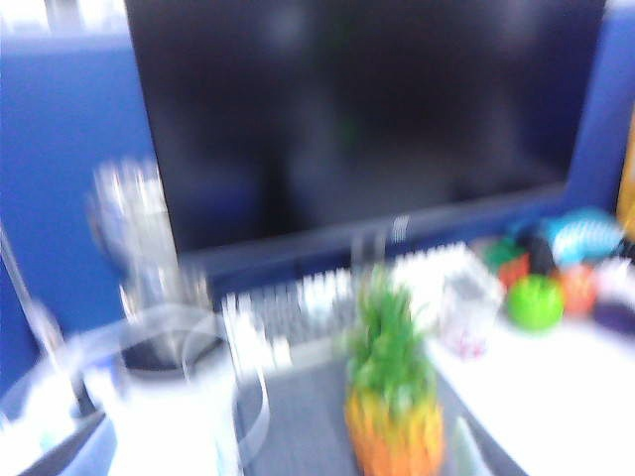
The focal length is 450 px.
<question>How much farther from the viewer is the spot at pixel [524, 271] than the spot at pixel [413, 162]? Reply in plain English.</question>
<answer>by 137 mm</answer>
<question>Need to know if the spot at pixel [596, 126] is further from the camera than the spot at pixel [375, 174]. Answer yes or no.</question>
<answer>Yes.</answer>
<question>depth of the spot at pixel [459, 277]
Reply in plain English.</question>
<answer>Close to 741 mm.</answer>
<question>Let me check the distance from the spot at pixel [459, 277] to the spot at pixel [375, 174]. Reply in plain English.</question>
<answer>It comes to 264 mm.</answer>
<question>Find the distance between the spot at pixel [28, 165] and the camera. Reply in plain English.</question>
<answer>Depth: 580 mm.</answer>
